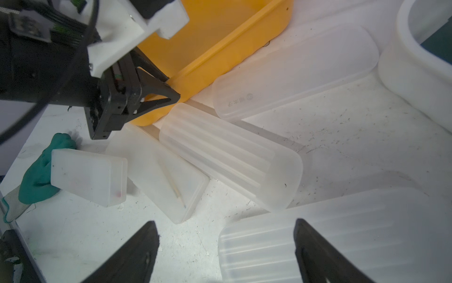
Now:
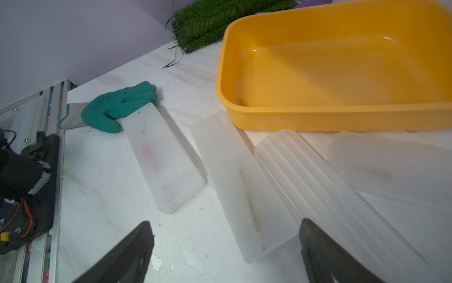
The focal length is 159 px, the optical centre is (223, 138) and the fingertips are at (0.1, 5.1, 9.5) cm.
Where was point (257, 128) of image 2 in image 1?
[156, 117]
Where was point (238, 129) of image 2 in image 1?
[143, 127]
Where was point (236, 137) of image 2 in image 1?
[143, 135]
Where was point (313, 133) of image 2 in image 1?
[199, 92]
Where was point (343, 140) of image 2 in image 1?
[221, 84]
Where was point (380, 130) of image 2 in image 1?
[244, 58]
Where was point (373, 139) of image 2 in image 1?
[241, 69]
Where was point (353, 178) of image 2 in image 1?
[237, 111]
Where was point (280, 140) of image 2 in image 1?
[177, 116]
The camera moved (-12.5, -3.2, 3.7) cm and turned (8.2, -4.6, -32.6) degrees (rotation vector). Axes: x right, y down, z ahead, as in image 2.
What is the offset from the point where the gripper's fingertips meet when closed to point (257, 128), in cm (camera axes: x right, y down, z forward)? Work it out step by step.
In image 1: (156, 117)
Lens distortion: small
Without the rotation = (156, 117) rotated by (-8.2, 4.6, 32.6) degrees = (186, 111)
Disparity in x = 186 - 257 = -71 px
Pixels from centre = 186 - 223 = -37 px
Depth = (focal length × move right - pixels from centre × move ahead) / disparity = (159 × (-12.5) - (-37) × 3.7) / (-71) = (-1987.5 - (-136.9)) / (-71) = -1850.6 / (-71) = 26.1 cm
Right of the camera = (x - centre x) × depth / focal length = (257 - 223) × 26.1 / 159 = 5.6 cm
Down from the camera = (y - centre y) × depth / focal length = (128 - 138) × 26.1 / 159 = -1.6 cm
From the fingertips = (right, down, depth) - fingertips = (5.6, -1.6, 26.1) - (0.1, 5.1, 9.5) = (5.5, -6.7, 16.6) cm
Is that point where the fingertips would close? no
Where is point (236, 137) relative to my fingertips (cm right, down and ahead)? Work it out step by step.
In image 1: (143, 135)
Lens distortion: small
Without the rotation = (143, 135) rotated by (-8.2, 4.6, 32.6) degrees = (166, 119)
Disparity in x = 166 - 236 = -70 px
Pixels from centre = 166 - 223 = -57 px
Depth = (focal length × move right - pixels from centre × move ahead) / disparity = (159 × (-12.5) - (-57) × 3.7) / (-70) = (-1987.5 - (-210.9)) / (-70) = -1776.6 / (-70) = 25.4 cm
Right of the camera = (x - centre x) × depth / focal length = (236 - 223) × 25.4 / 159 = 2.1 cm
Down from the camera = (y - centre y) × depth / focal length = (137 - 138) × 25.4 / 159 = -0.2 cm
From the fingertips = (right, down, depth) - fingertips = (2.1, -0.2, 25.4) - (0.1, 5.1, 9.5) = (2.0, -5.3, 15.9) cm
Is that point where the fingertips would close? no
